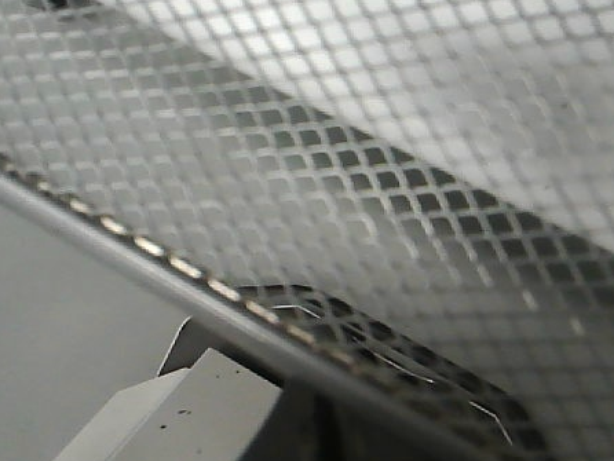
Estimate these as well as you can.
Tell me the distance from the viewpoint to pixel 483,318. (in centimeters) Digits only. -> 19.2
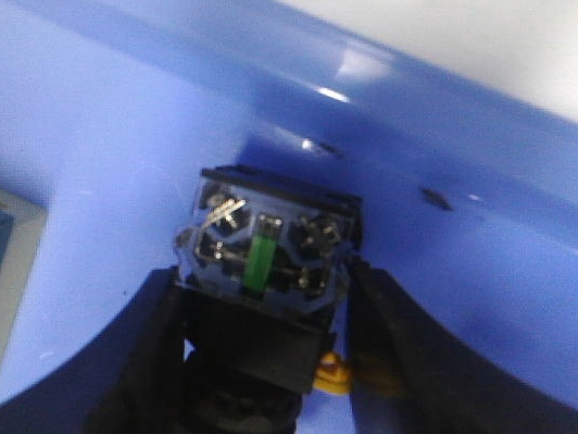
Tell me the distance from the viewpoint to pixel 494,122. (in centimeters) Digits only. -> 11.1
